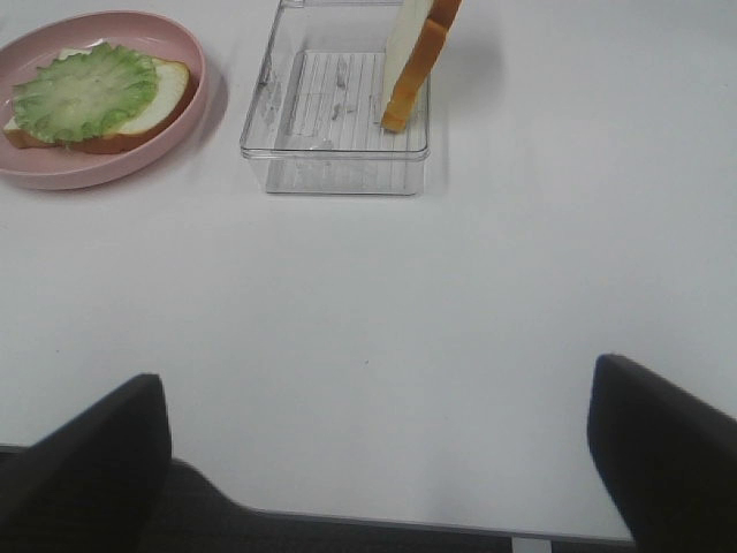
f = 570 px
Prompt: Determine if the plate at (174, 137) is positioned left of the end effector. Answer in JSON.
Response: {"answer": true}

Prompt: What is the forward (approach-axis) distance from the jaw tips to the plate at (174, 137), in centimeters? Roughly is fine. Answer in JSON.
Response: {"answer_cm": 35}

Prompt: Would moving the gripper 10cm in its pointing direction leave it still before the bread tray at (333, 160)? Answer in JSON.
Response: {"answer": true}

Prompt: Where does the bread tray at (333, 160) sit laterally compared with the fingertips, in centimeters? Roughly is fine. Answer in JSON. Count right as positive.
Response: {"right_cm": -2}

